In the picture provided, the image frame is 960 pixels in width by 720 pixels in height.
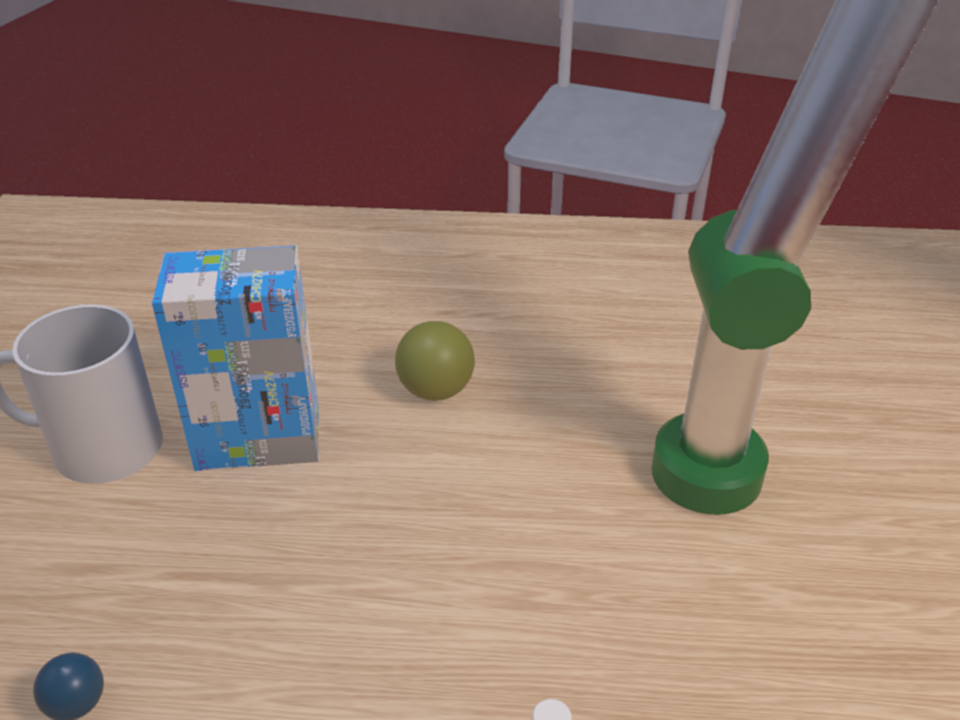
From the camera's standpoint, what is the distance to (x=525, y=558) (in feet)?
2.303

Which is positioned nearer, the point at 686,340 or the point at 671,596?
the point at 671,596

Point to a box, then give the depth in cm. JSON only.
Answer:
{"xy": [239, 355], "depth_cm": 70.2}

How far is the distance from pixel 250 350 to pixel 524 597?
0.258 m

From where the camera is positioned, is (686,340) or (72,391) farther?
(686,340)

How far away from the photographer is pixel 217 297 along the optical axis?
2.199 ft

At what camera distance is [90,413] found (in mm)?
716

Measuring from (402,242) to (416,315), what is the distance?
13.0 cm

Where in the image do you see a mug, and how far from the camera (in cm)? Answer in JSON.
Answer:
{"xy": [89, 403], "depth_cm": 71.0}

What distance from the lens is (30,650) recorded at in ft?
2.106

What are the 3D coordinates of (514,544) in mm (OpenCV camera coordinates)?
(25, 133, 712)

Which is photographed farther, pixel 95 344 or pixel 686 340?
pixel 686 340

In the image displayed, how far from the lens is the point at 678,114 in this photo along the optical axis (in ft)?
7.710

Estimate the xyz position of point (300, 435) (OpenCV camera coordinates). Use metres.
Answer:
(-0.138, 0.058, 0.756)

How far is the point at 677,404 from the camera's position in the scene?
0.831 m

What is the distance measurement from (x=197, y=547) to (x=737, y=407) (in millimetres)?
396

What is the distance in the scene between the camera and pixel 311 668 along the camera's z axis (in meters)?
0.632

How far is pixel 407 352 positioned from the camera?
31.39 inches

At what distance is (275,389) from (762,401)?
404 millimetres
